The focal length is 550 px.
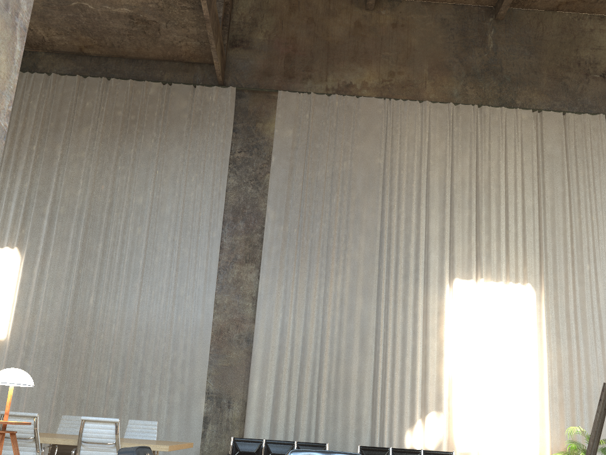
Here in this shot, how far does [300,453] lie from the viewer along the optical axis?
3935 mm

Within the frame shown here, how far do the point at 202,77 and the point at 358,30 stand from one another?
3.97 m

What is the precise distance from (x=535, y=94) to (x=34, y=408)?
43.3 ft

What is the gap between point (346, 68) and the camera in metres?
13.9

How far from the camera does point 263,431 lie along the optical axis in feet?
34.9

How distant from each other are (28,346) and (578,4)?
49.1 feet

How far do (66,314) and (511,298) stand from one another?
31.0ft

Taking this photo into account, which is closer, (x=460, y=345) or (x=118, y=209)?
(x=460, y=345)

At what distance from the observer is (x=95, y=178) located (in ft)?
41.3

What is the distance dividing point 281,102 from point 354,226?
135 inches

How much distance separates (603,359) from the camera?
11334 mm

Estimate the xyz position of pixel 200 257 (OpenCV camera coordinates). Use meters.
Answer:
(-2.22, 0.64, 11.97)

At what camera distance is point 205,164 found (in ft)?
41.9

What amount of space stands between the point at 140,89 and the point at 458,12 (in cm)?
795

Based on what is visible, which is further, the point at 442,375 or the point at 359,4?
the point at 359,4

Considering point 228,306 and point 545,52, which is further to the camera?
point 545,52

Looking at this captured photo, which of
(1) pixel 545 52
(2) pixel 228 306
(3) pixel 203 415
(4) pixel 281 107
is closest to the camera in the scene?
(3) pixel 203 415

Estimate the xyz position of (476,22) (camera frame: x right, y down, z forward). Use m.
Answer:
(4.26, -4.98, 14.41)

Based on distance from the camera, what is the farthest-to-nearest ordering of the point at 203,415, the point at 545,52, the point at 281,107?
the point at 545,52, the point at 281,107, the point at 203,415

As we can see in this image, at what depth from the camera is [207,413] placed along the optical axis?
10.9 meters

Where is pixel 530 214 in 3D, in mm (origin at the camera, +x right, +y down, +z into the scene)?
(5073, -269, 12457)

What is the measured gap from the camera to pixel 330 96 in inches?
528

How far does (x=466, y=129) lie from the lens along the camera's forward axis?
13.2m
